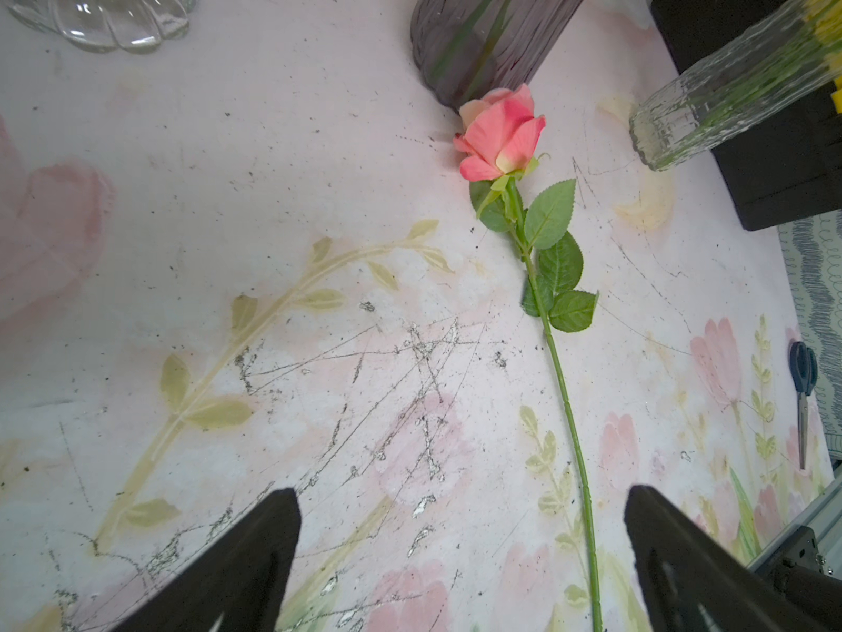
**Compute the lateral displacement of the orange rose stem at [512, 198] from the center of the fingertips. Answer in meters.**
0.041 m to the right

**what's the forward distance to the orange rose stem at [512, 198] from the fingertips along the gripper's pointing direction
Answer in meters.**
about 0.229 m

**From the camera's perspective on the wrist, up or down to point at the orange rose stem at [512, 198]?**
up

